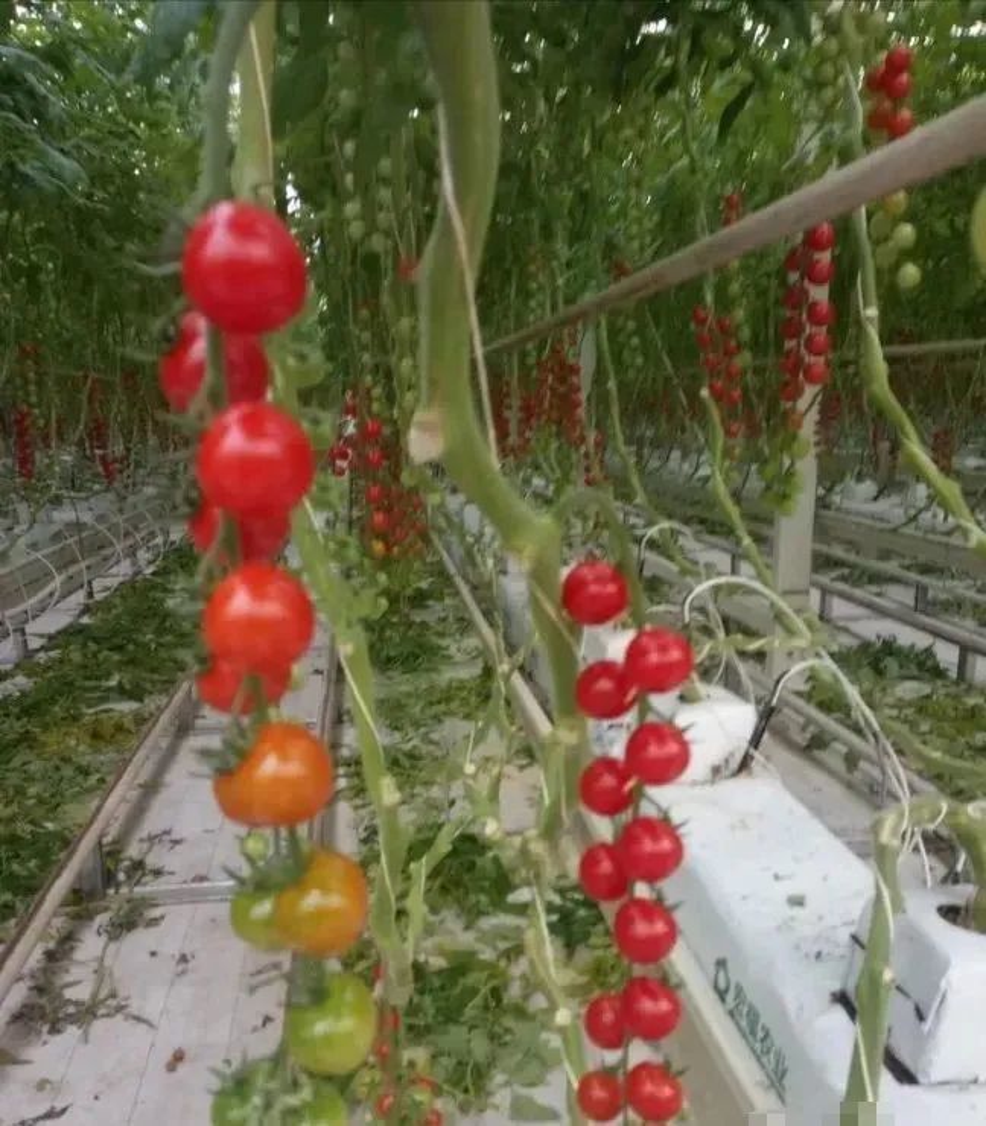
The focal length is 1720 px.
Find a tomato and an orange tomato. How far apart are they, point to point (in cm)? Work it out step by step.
Tomato: pixel (242, 268), depth ≈ 38.7 cm
Orange tomato: pixel (277, 778), depth ≈ 42.2 cm
Gap across the image ≈ 11.9 cm
Depth gap = 42.2 − 38.7 = 3.5 cm
Straight-line distance = √(gap across the image² + depth gap²) = √(11.9² + 3.5²) = 12.4 cm
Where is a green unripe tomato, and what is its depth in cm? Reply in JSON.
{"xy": [333, 1027], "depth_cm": 45.7}
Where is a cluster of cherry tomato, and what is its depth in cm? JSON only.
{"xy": [267, 629], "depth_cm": 40.6}
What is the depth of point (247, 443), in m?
0.393
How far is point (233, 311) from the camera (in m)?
0.390
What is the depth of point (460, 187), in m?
0.448
